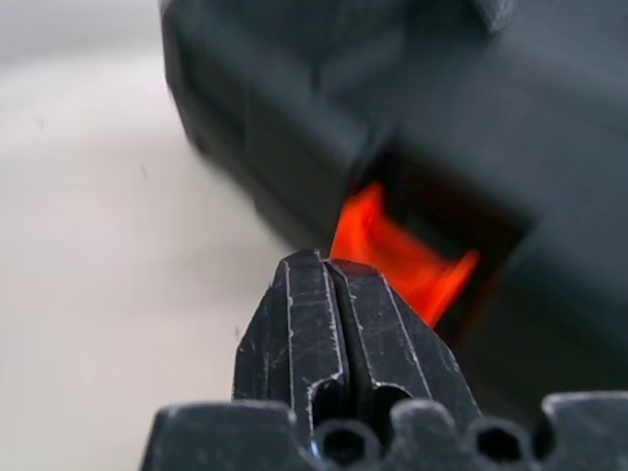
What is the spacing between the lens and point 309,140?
0.124 meters

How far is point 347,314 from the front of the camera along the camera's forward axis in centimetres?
7.4

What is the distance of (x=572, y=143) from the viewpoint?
12.0cm

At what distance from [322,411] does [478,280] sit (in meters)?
0.060

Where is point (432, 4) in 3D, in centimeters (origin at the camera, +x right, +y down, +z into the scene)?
(3.4, -6.6, 15.1)

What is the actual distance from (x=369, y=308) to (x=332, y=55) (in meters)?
0.083

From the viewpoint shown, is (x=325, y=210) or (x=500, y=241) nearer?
(x=500, y=241)

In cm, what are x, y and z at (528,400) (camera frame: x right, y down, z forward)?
(4.3, 3.3, 10.4)

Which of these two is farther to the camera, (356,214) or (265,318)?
(356,214)

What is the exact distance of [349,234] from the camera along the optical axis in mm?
115

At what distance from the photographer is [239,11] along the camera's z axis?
147mm

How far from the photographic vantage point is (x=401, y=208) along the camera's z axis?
0.391 feet

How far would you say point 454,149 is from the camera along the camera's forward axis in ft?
0.381

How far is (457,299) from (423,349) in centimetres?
4.8

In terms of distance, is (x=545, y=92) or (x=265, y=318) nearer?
(x=265, y=318)

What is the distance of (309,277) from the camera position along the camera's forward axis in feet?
0.268

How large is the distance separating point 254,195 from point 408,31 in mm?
62

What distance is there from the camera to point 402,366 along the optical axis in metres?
0.064

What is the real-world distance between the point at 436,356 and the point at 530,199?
55mm

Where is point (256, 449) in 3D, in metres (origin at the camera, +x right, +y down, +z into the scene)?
(-0.005, 0.020, 0.048)

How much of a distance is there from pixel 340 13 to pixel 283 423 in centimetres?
12.5

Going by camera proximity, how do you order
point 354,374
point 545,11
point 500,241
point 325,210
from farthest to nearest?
point 545,11, point 325,210, point 500,241, point 354,374

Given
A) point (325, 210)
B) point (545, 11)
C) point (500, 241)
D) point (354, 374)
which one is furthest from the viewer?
point (545, 11)
